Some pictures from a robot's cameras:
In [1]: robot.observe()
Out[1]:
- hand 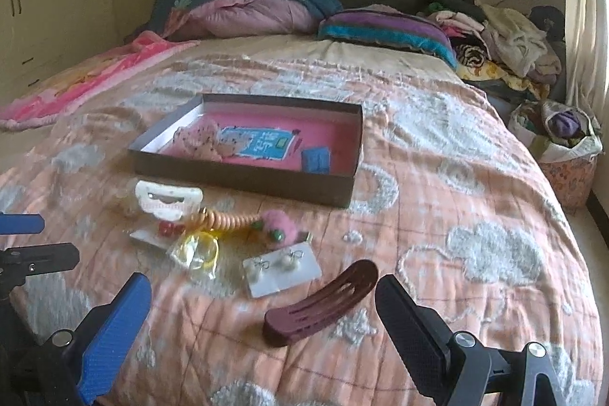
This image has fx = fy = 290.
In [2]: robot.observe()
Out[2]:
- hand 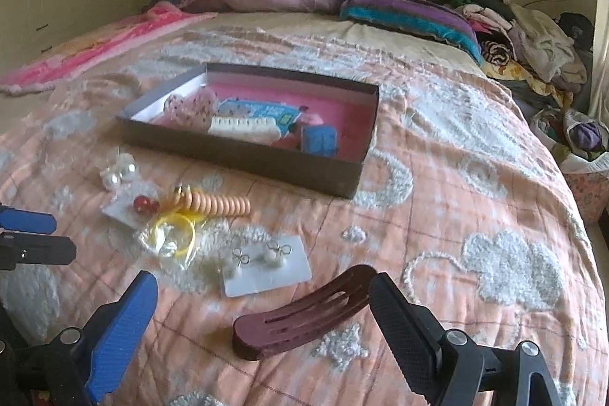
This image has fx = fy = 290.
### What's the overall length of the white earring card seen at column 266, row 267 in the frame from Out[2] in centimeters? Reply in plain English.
close to 6.5 cm

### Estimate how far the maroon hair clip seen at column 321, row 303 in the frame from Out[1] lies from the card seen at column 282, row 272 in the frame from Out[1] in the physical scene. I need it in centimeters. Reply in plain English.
~4.5 cm

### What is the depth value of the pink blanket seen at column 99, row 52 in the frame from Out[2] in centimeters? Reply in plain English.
That's 73.8 cm.

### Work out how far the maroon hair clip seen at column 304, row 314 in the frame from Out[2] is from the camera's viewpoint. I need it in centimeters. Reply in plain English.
Close to 18.7 cm.

